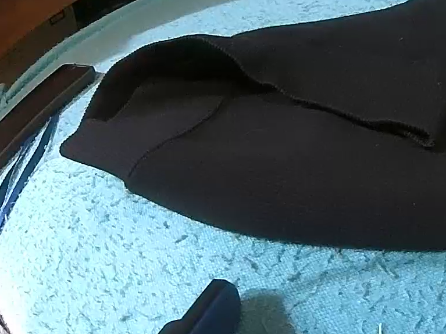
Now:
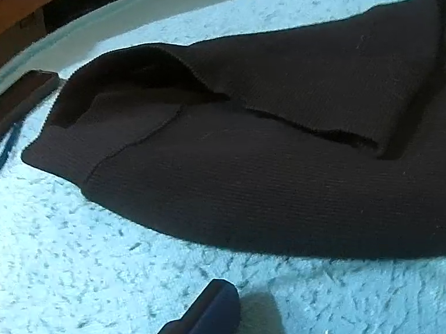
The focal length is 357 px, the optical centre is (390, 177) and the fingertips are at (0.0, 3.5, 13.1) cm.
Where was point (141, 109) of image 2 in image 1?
[184, 101]
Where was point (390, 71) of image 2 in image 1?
[436, 62]
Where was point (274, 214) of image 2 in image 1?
[327, 207]
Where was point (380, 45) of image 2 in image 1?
[425, 37]
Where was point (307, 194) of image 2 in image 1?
[360, 186]
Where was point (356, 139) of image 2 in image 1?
[406, 130]
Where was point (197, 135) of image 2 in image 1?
[244, 127]
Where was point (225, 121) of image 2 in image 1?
[272, 113]
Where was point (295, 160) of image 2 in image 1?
[346, 152]
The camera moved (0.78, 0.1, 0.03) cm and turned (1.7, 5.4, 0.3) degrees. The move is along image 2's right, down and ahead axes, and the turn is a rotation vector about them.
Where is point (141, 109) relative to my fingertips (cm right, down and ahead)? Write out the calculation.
In image 1: (184, 101)
Lens distortion: too large to triangulate
Estimated depth ≈ 16.3 cm
Right of the camera ≈ -14.0 cm
Down from the camera ≈ -3.8 cm
From the fingertips = (right, down, depth) - fingertips = (-14.0, -3.8, 16.3) - (0.0, 3.5, 13.1) = (-14.0, -7.3, 3.2) cm
Would the fingertips close on that exact spot? no
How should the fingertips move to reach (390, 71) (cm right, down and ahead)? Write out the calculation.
In image 1: (436, 62)
Lens distortion: too large to triangulate
Estimated depth ≈ 19.6 cm
Right of the camera ≈ 0.0 cm
Down from the camera ≈ -6.0 cm
From the fingertips = (right, down, depth) - fingertips = (0.0, -6.0, 19.6) - (0.0, 3.5, 13.1) = (0.0, -9.5, 6.5) cm
Would the fingertips close on that exact spot? no
